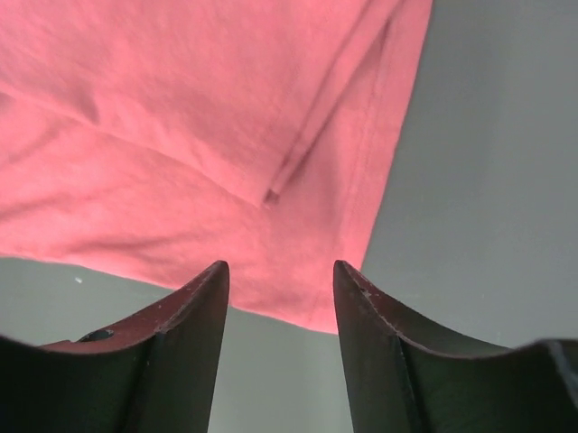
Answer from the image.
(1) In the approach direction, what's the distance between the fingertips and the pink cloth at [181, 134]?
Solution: 9.1 centimeters
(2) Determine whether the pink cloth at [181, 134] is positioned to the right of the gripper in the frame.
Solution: no
